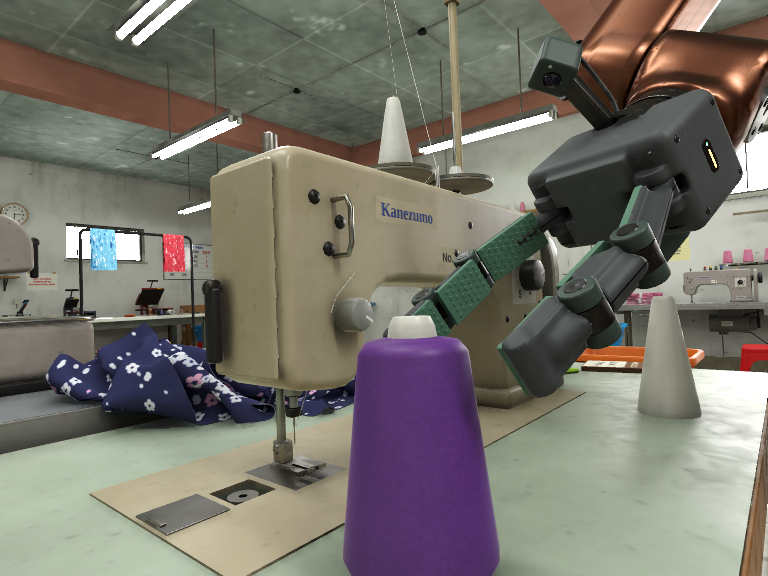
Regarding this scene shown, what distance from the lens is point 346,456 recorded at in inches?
15.40

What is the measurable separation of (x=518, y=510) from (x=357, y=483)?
13.5cm

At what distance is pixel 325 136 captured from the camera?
607.5cm

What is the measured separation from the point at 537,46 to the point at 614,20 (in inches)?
168.34

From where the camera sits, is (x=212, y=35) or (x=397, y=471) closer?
(x=397, y=471)

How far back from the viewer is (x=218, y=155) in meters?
6.680

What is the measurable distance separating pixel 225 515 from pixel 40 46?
15.707 ft

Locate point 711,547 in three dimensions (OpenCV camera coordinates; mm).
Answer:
(161, 128, 237)

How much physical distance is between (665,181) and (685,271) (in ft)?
15.209

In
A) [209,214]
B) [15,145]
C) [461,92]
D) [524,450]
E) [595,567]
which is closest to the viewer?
[595,567]

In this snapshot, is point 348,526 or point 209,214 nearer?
point 348,526

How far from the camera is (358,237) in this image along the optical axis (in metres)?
0.361

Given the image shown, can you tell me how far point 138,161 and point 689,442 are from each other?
7.667 metres

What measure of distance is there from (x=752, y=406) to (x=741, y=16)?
4576mm

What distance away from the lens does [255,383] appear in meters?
0.343

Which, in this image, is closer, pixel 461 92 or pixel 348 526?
pixel 348 526

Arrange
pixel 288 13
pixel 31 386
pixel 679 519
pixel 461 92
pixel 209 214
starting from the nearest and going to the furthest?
1. pixel 679 519
2. pixel 31 386
3. pixel 288 13
4. pixel 461 92
5. pixel 209 214

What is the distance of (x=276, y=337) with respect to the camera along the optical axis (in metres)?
0.309

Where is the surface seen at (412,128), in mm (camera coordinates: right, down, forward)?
(350, -1960, 5907)

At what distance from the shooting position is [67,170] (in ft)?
22.777

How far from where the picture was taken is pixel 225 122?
3442mm

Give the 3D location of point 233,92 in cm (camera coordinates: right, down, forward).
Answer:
(-147.5, -191.7, 471.3)

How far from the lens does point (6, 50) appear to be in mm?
3643
